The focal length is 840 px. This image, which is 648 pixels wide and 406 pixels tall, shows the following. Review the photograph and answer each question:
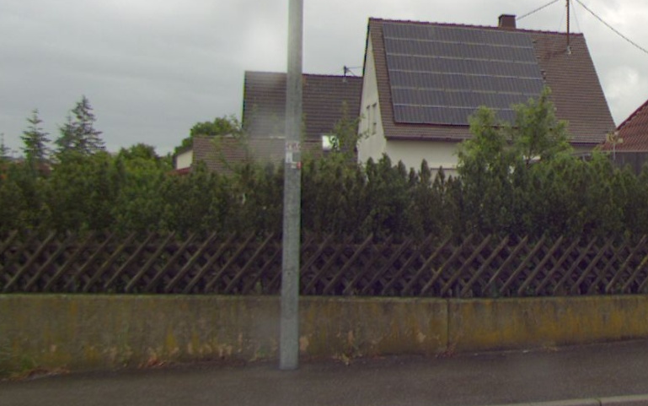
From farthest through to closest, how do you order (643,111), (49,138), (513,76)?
(49,138), (513,76), (643,111)

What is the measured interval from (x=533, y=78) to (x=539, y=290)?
25.8m

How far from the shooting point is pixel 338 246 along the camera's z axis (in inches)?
314

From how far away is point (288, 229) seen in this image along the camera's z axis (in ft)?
24.4

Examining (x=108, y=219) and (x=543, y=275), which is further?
(x=108, y=219)

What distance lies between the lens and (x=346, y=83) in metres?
54.2

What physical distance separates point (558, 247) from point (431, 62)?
2513 centimetres

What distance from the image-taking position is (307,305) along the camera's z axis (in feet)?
25.9

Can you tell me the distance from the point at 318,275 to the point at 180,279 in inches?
56.9

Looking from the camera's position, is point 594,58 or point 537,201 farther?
point 594,58

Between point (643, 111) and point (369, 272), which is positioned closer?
point (369, 272)

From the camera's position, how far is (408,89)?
3124 centimetres

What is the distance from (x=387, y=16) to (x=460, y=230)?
86.9 feet

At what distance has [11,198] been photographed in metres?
8.55

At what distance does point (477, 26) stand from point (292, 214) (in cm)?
2736

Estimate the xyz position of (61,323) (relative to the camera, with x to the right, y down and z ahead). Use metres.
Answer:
(-2.38, 1.06, 8.30)

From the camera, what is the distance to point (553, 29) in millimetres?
34523

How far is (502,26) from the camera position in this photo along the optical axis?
112 ft

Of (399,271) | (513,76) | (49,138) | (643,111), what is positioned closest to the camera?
(399,271)

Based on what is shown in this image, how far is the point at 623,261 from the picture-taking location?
27.0ft

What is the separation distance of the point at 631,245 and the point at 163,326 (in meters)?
4.77

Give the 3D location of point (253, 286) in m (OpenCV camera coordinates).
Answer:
(-0.63, 0.74, 8.07)

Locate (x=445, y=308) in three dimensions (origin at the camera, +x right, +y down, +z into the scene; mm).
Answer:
(1128, 936, 7685)
